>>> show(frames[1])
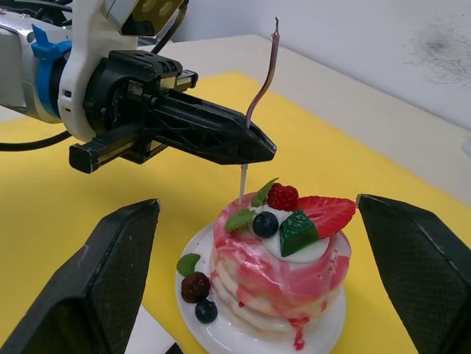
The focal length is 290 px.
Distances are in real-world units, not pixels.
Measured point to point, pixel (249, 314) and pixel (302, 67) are sixty centimetres apart.
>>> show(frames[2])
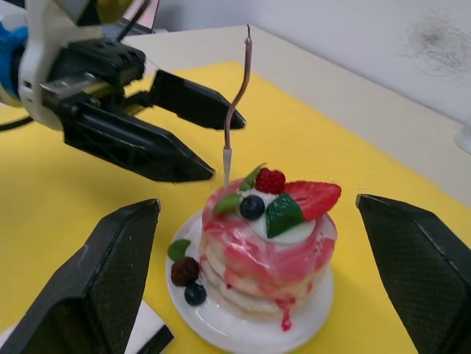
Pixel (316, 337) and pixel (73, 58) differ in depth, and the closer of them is pixel (73, 58).
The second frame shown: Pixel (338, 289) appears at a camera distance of twenty-two centimetres.
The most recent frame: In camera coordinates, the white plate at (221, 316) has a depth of eighteen centimetres.
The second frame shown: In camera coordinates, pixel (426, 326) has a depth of seven centimetres.
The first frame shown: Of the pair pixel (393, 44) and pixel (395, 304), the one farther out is pixel (393, 44).
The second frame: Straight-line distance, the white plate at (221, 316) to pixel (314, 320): six centimetres.
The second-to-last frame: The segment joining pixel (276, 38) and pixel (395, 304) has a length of fourteen centimetres.
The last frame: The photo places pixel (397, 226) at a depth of eight centimetres.
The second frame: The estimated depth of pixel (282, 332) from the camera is eighteen centimetres.
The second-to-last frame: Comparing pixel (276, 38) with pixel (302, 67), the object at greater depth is pixel (302, 67).
